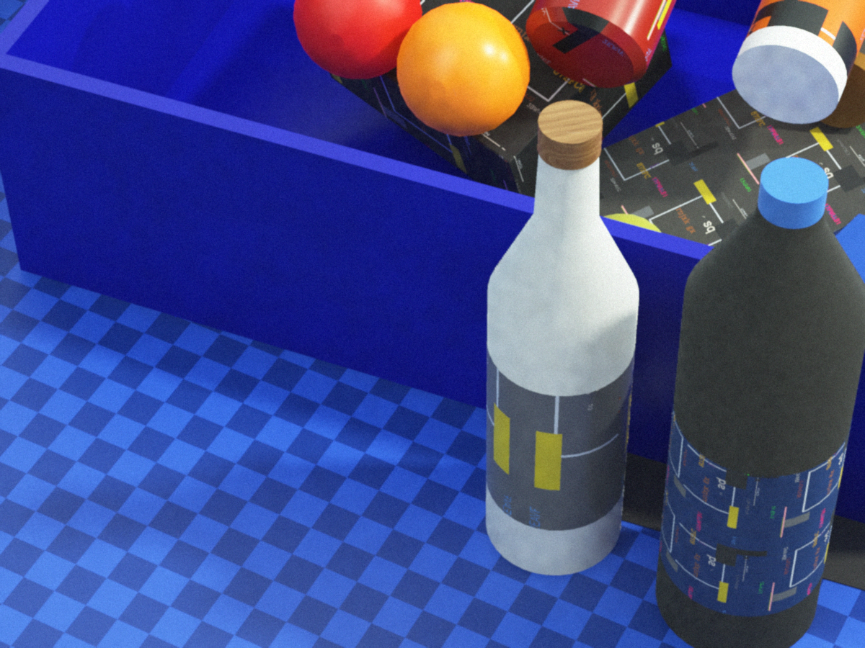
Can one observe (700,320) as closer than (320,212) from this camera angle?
Yes

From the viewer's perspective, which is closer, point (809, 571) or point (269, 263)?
point (809, 571)

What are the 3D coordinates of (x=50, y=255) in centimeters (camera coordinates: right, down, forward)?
(-23.4, -4.2, 141.1)

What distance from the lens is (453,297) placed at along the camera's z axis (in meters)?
1.292

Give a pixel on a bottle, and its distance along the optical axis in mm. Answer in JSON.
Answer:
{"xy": [560, 364], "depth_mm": 1141}

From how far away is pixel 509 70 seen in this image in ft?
4.346

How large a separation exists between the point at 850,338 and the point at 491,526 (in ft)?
0.933

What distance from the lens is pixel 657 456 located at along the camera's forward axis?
4.331ft

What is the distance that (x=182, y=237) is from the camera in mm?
1349

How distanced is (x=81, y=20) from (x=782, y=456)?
53.8 centimetres

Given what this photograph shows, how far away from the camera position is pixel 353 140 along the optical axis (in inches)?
59.34

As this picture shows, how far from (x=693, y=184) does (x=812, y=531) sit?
30.8 centimetres

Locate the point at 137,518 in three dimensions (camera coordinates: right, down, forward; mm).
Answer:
(-167, 110, 1300)

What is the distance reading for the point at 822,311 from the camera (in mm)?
1052

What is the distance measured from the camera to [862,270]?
1305 millimetres

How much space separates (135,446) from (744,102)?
43.3cm

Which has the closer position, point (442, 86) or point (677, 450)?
point (677, 450)

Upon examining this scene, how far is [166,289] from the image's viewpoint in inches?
54.72
